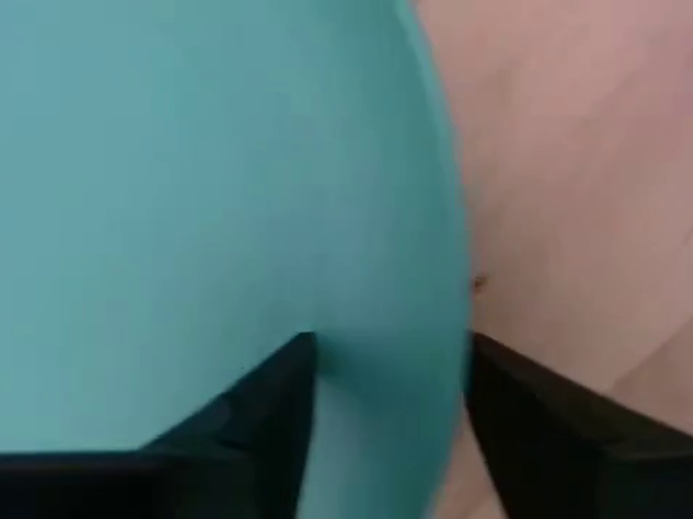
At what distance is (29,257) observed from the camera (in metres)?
0.124

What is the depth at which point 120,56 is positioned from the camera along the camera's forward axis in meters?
0.116

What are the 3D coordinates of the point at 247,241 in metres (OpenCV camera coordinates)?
(-0.024, -0.004, 0.114)

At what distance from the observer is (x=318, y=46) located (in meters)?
0.107

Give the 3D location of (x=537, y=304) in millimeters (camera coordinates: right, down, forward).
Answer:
(40, 10, 98)

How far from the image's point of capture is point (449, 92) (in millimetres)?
101

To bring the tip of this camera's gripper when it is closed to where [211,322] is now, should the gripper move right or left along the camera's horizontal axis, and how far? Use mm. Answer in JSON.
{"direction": "left", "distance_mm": 42}

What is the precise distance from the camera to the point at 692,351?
9.4 cm

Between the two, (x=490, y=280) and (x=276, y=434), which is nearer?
(x=276, y=434)

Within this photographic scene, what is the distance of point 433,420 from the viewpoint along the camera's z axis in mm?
103

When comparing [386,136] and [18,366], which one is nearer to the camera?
[386,136]

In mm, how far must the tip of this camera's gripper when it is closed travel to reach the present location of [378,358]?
4

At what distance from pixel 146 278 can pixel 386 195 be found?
2.54 inches

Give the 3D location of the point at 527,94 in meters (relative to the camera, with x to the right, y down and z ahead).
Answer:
(0.038, -0.035, 0.099)

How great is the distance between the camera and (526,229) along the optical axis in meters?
0.099

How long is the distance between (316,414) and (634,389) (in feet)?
0.228

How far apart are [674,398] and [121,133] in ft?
0.457

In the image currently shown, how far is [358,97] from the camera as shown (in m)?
0.105

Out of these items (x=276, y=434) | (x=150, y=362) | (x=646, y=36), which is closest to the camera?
(x=276, y=434)

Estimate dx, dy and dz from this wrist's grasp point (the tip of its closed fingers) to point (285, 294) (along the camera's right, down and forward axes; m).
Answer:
(-0.023, -0.012, 0.003)

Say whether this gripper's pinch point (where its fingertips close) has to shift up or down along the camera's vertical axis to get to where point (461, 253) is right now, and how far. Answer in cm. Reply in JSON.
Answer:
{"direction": "up", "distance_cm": 2.2}

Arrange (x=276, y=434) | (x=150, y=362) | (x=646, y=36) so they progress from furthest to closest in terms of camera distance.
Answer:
(x=150, y=362), (x=646, y=36), (x=276, y=434)

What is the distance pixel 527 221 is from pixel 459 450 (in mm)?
53

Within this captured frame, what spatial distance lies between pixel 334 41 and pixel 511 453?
0.301 feet

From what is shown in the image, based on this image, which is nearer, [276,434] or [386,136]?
[276,434]

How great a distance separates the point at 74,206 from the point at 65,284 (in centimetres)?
2.1

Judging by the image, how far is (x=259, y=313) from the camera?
11.4 centimetres
